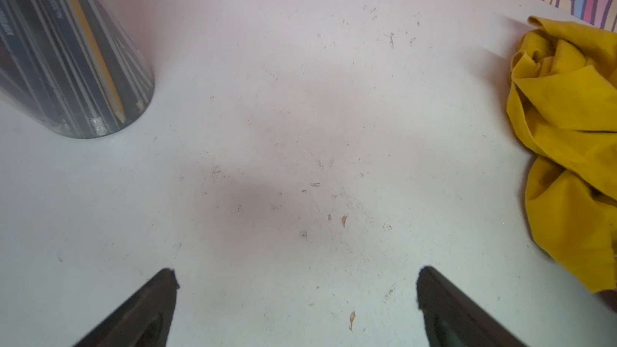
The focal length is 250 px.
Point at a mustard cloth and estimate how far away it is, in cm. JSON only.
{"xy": [579, 94], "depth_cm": 20.4}
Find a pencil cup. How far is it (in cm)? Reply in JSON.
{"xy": [32, 36], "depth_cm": 11.8}
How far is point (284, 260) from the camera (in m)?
0.184
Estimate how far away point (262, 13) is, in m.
0.264
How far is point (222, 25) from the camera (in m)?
0.248
